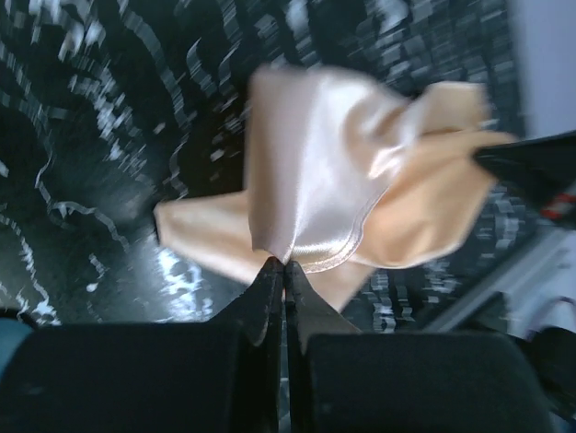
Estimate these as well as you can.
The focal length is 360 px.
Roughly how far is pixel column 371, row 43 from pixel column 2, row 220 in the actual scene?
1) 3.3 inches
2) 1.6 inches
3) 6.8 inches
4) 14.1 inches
4)

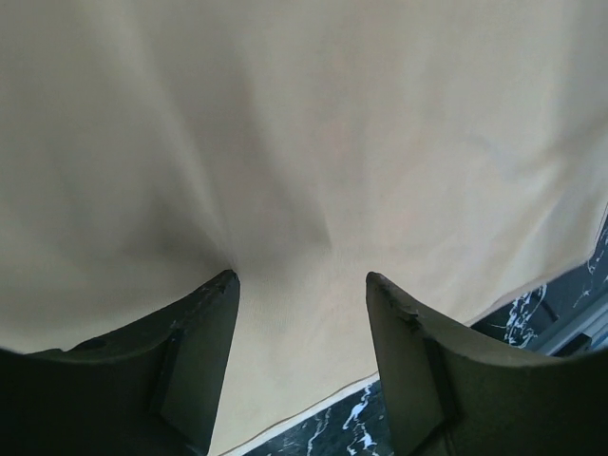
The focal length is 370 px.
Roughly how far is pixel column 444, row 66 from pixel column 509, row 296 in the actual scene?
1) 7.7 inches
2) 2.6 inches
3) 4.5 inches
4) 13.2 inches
1)

